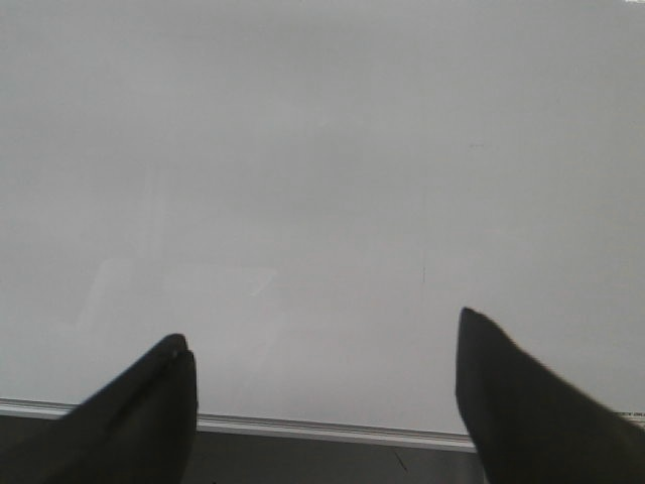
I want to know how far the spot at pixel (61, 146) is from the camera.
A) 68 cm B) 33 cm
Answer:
B)
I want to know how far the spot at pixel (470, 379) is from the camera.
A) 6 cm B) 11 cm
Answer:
B)
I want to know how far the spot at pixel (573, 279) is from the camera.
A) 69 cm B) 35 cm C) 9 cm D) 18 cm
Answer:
B)
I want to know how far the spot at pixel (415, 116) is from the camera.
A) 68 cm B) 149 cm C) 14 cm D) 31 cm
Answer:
D)
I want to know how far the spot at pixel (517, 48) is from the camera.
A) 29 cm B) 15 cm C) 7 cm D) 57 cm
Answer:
A)
